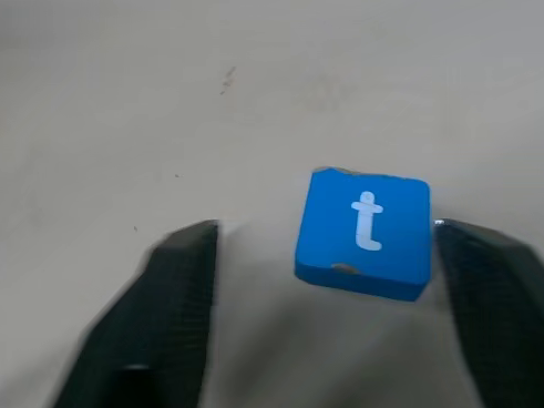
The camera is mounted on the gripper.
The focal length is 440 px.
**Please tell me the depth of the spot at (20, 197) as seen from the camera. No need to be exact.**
It's roughly 13 cm from the lens.

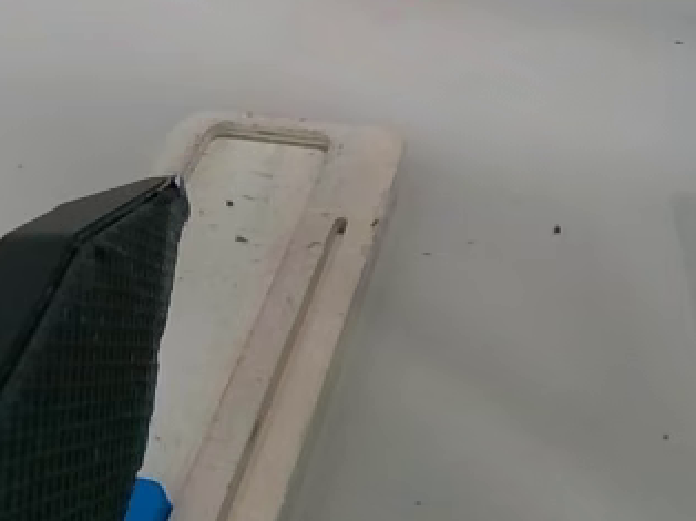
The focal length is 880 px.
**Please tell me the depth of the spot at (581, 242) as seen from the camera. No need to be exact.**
It's roughly 20 cm from the lens.

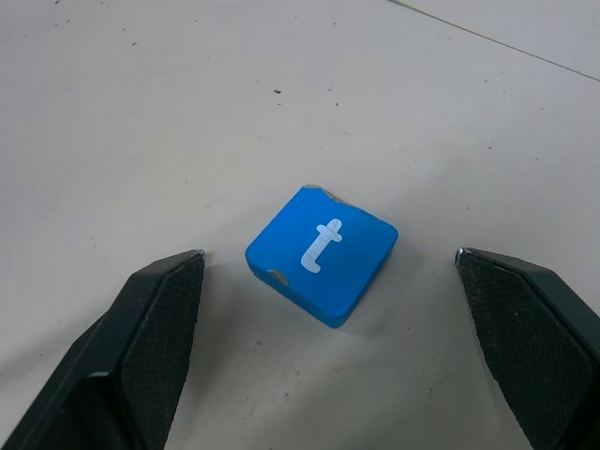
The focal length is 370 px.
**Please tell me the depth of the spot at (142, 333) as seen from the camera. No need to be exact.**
It's roughly 6 cm from the lens.

